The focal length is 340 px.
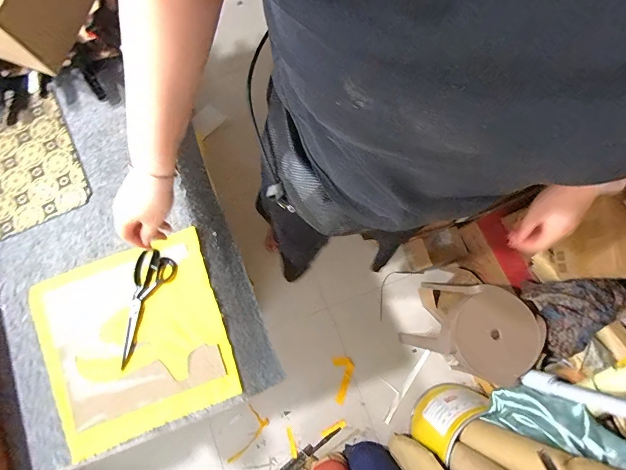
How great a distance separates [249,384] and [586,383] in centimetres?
85.5

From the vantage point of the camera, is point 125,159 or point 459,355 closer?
point 125,159

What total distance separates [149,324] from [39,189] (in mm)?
401

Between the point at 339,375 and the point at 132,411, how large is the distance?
892 millimetres

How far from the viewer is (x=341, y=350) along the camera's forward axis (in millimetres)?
1437

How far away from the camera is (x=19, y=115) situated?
2.627 ft

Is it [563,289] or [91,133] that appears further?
[563,289]

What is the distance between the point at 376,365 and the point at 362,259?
1.481ft

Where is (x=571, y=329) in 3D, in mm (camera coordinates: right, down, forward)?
(735, 270, 972)

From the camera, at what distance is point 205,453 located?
4.543 feet

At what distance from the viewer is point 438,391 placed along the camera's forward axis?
134.4 centimetres

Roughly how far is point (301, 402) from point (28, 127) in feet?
4.133

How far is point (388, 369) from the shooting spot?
1.442 m

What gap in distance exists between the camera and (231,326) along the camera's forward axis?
732 mm

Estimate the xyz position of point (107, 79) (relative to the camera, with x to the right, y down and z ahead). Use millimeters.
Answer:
(-485, -366, 808)

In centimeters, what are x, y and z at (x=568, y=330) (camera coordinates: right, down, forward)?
(73.0, 27.3, 97.7)

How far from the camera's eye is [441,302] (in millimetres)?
1353

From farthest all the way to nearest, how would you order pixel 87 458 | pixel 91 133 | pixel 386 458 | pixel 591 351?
pixel 386 458
pixel 591 351
pixel 91 133
pixel 87 458

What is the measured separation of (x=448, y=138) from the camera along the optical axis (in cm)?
23.3

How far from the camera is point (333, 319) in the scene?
1.440 m

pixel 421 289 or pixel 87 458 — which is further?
pixel 421 289

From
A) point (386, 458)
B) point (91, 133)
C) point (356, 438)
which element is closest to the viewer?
point (91, 133)

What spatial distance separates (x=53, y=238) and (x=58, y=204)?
78 mm
